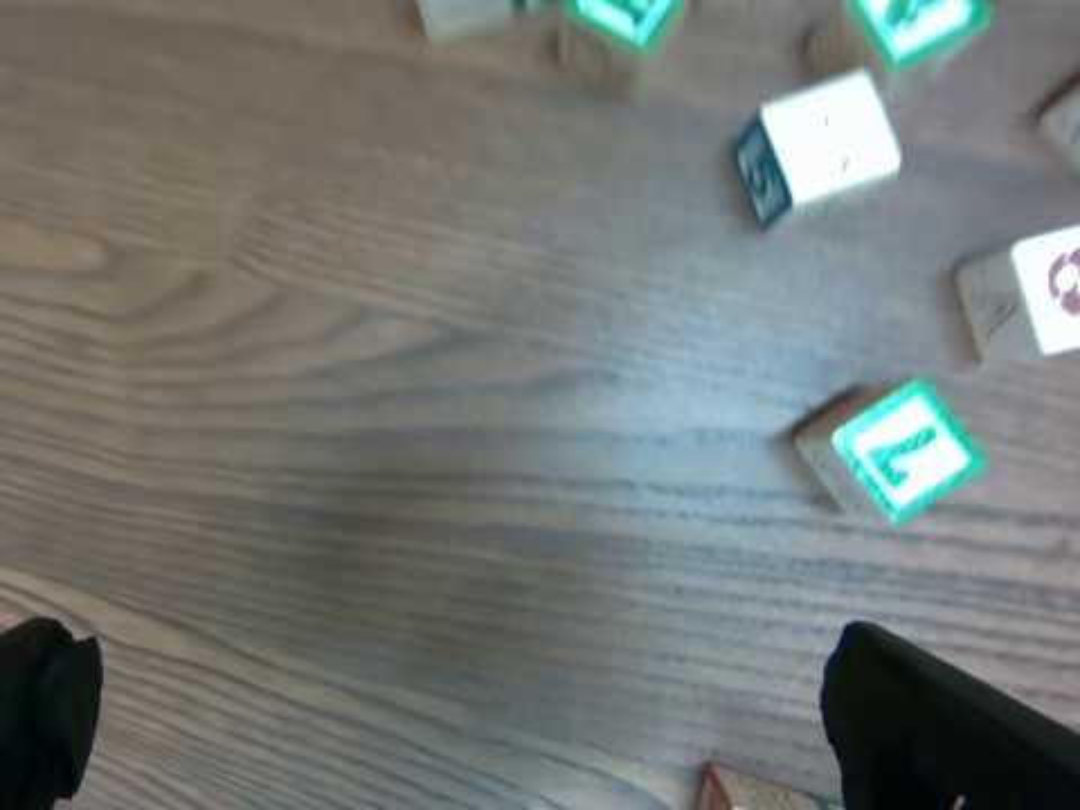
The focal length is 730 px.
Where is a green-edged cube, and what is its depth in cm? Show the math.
Location: (889, 448)
Edges: (830, 492), (949, 410)
Size in pixels = sqrt((949 - 830)^2 + (492 - 410)^2) = 145 px
Physical size ≈ 3.8 cm
Distance from the camera = focal length * physical size / size in pixels = 730 * 3.8 / 145 = 19.1 cm
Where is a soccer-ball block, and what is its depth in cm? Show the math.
Location: (1058, 291)
Edges: (1043, 234), (1072, 350)
Size in pixels = sqrt((1072 - 1043)^2 + (350 - 234)^2) = 120 px
Physical size ≈ 3.2 cm
Distance from the camera = focal length * physical size / size in pixels = 730 * 3.2 / 120 = 19.5 cm
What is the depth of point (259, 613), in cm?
24.9
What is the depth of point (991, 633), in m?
0.218
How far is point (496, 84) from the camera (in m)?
0.248
